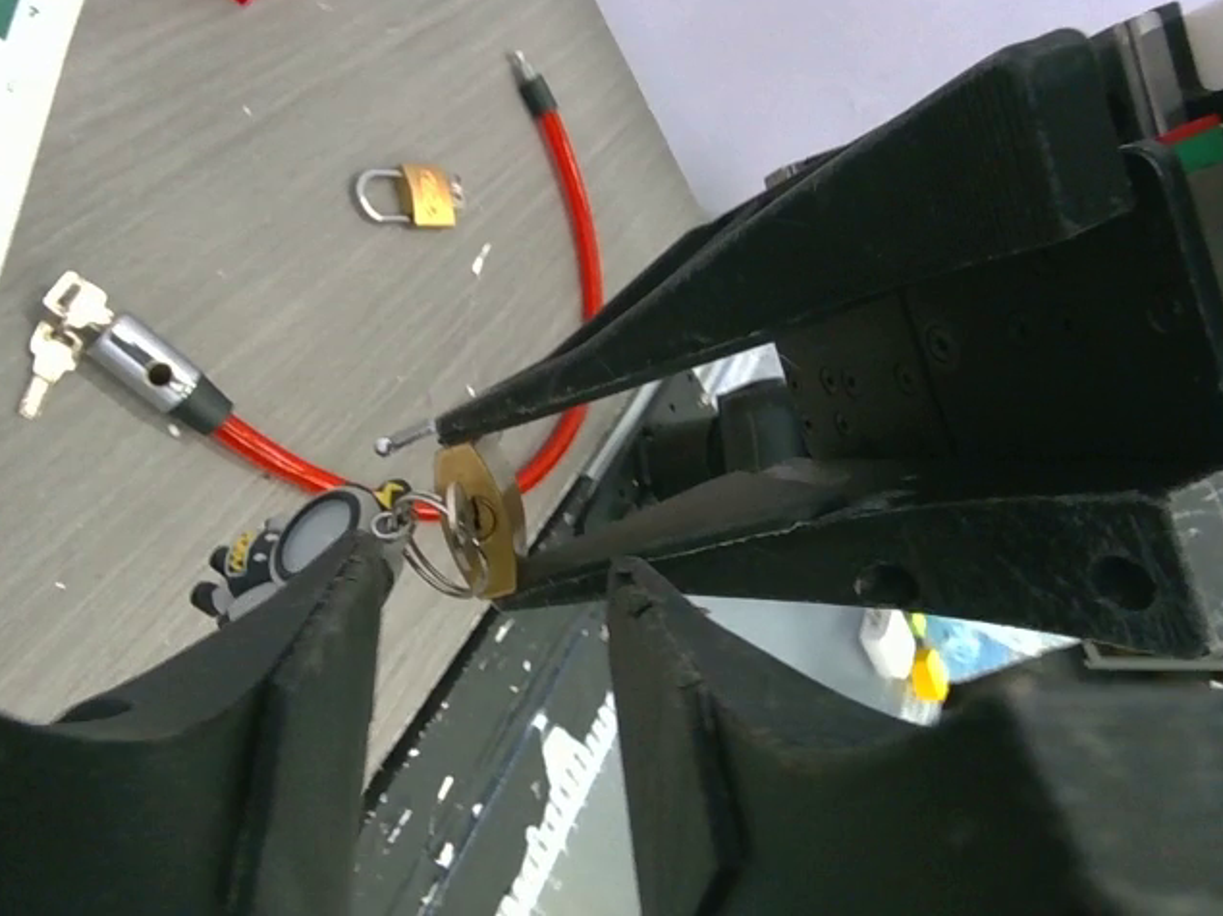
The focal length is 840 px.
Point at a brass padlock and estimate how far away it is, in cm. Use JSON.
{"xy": [477, 486], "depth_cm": 15.7}
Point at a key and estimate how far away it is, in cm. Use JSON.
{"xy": [53, 346], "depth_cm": 33.8}
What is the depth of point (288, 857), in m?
0.08
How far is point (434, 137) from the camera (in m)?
0.52
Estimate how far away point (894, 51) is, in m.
0.65
